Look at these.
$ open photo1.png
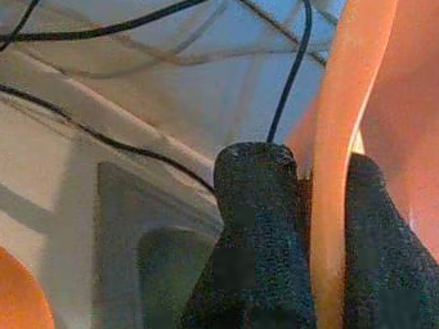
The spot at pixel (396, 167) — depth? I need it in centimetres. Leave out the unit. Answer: 20.0
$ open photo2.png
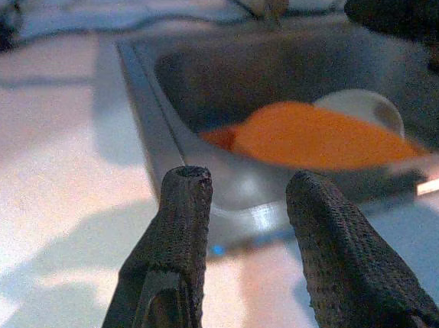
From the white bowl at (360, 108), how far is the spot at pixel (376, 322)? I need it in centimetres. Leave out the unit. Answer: 48.1
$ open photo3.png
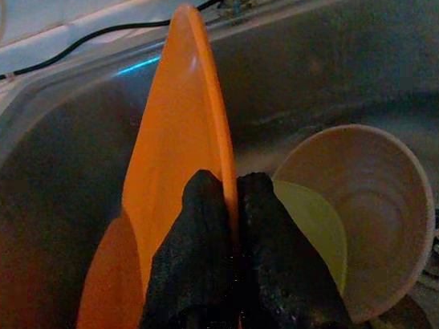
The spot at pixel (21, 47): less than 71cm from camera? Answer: yes
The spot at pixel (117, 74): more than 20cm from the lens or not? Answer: yes
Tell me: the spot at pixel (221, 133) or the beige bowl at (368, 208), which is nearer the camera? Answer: spot at pixel (221, 133)
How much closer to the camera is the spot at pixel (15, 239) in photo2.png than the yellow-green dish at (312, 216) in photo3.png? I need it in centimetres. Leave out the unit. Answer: 11.0
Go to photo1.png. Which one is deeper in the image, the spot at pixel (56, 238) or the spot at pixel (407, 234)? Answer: spot at pixel (56, 238)
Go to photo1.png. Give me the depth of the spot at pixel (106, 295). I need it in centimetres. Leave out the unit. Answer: 32.0
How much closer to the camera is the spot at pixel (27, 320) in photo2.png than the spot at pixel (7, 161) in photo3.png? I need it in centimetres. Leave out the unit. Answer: 13.7
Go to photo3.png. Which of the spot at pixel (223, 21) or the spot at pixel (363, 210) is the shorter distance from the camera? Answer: spot at pixel (363, 210)
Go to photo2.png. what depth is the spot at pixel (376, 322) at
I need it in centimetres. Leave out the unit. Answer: 5.4
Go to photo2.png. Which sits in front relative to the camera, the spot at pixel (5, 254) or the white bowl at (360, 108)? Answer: spot at pixel (5, 254)
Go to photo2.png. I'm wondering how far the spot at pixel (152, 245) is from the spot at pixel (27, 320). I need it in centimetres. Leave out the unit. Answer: 10.0
